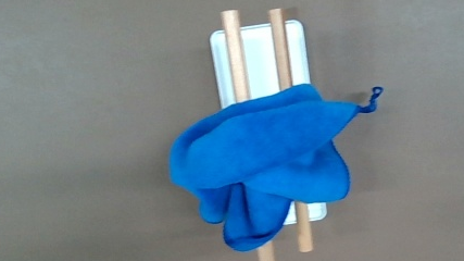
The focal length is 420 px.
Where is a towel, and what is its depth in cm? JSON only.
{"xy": [263, 154], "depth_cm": 36.9}
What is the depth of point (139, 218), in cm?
53.1
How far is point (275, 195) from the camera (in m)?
0.397
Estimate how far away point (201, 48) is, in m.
0.487
